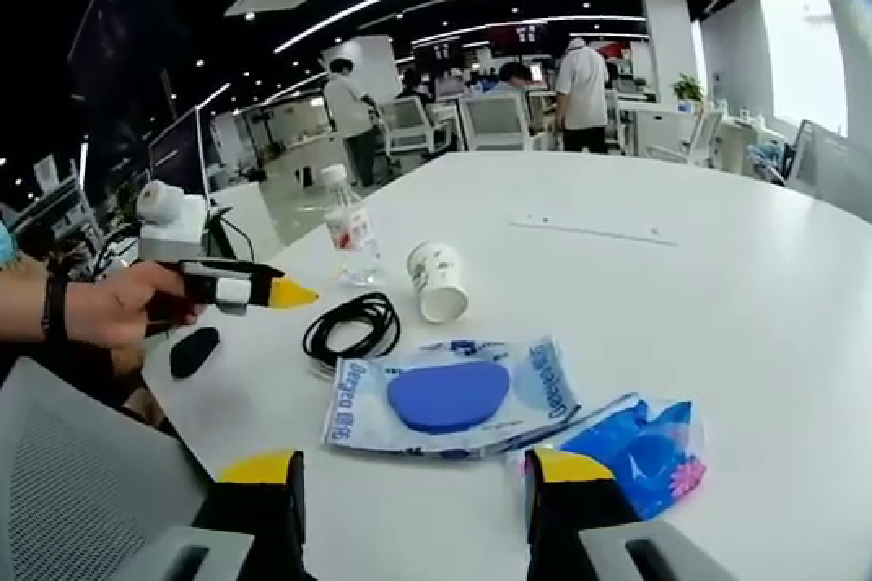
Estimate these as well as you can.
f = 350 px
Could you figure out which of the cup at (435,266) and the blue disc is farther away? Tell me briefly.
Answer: The cup, by depth.
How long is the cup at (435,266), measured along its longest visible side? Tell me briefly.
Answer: I make the cup at (435,266) about 9.5 cm.
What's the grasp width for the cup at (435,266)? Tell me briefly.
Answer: It measures about 5.3 cm.
